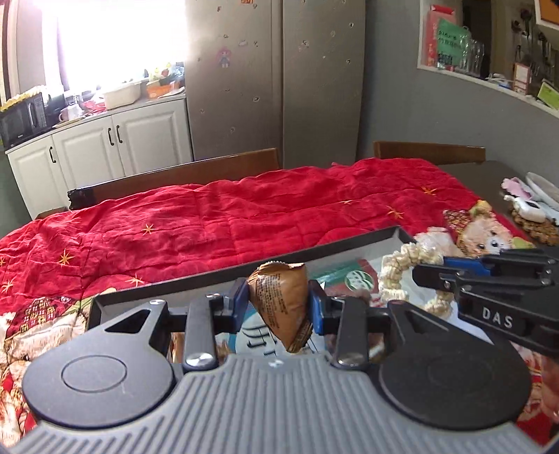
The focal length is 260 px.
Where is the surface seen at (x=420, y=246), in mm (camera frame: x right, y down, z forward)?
(116, 19, 186)

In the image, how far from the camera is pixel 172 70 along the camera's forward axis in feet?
4.391

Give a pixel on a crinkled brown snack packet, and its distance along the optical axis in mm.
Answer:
[287, 324], 130 mm

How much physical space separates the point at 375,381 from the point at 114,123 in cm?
164.6

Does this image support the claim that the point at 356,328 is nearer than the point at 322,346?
Yes

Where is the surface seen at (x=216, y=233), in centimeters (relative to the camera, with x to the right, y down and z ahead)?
(-7.4, 1.4, 31.2)

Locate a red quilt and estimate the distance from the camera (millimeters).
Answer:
(244,217), 347 millimeters

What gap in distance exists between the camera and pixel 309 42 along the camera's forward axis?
1021 millimetres

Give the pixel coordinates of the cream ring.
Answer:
(398,265)

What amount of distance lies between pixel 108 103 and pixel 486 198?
179.8 centimetres

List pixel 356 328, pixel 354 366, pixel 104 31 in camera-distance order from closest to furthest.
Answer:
1. pixel 354 366
2. pixel 356 328
3. pixel 104 31

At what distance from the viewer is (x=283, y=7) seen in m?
0.882

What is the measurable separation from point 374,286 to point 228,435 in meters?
0.231

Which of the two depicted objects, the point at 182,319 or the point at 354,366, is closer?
the point at 354,366

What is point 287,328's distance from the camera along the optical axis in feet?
0.428

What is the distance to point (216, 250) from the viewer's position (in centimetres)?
29.2

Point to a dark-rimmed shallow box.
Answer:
(244, 272)

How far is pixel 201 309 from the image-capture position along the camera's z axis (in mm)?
94

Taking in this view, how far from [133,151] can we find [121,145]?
0.300 ft

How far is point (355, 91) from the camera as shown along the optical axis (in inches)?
48.69

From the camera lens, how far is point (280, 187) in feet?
1.310
